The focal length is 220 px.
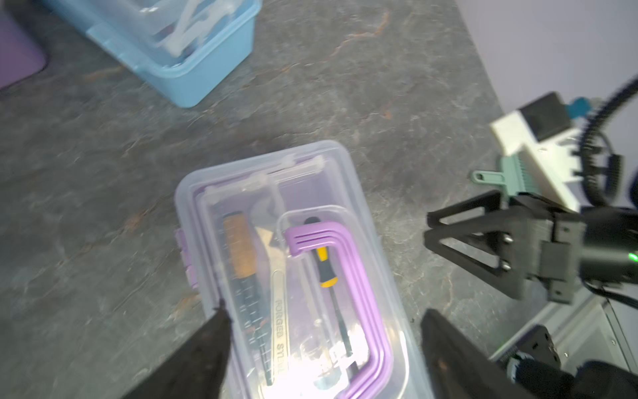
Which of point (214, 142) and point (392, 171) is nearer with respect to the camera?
point (214, 142)

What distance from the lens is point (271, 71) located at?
1.105 feet

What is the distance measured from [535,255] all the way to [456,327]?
24.6 cm

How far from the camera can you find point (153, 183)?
0.259 metres

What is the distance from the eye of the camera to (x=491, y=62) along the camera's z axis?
50.8 centimetres

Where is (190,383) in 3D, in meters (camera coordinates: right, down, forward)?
(-0.040, 0.053, 0.068)

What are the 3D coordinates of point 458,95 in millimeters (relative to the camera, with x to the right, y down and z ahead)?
(284, -195, 460)

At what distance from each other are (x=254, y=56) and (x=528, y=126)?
1.106 feet

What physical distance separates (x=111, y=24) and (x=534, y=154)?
0.379 meters

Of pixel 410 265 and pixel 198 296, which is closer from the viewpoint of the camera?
pixel 198 296

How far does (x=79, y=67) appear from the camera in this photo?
259 mm

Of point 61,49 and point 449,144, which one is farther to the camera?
point 449,144

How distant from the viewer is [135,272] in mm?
236

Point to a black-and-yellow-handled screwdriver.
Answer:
(323,266)

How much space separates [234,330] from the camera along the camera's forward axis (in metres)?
0.184

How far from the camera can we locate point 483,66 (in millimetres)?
511

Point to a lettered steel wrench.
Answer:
[279, 310]

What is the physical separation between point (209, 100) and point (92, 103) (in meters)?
0.123

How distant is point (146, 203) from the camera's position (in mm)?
252
